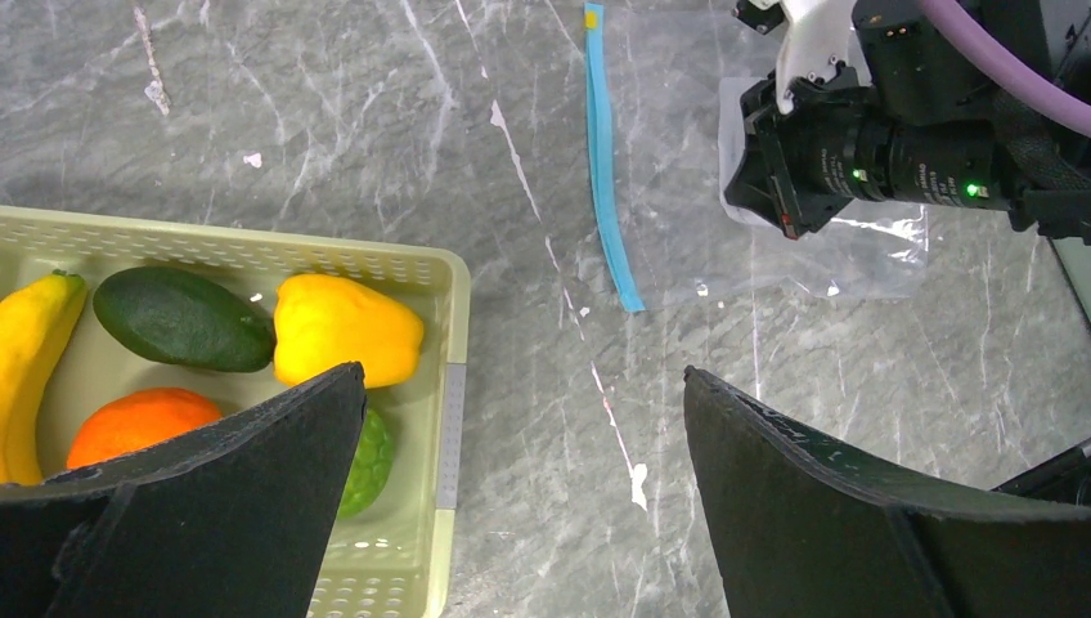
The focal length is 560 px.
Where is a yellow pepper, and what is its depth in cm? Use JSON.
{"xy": [342, 325], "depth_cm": 31.8}
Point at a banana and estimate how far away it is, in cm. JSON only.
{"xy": [43, 308], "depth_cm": 30.5}
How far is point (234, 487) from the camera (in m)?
0.088
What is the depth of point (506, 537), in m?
0.385
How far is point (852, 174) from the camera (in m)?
0.305
